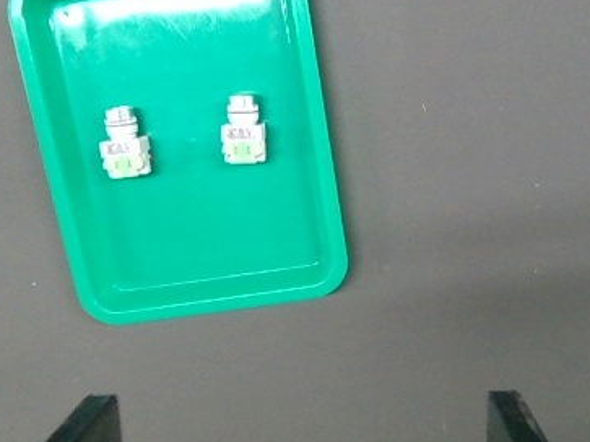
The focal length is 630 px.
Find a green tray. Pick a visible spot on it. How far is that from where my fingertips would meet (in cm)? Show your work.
Where the fingertips would meet: pixel (306, 435), depth ~ 16.4 cm
Green tray: pixel (173, 31), depth ~ 58.0 cm
Forward = object depth - fingertip depth = 58.0 - 16.4 = 41.6 cm
Right of the fingertips ~ -14.9 cm
Down from the fingertips ~ -21.5 cm
Distance = sqrt(forward**2 + right**2 + down**2) = sqrt(41.6**2 + (-14.9)**2 + (-21.5)**2) = 49.1 cm
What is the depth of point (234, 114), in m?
0.573
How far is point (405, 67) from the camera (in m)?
0.585
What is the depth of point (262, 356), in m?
0.647
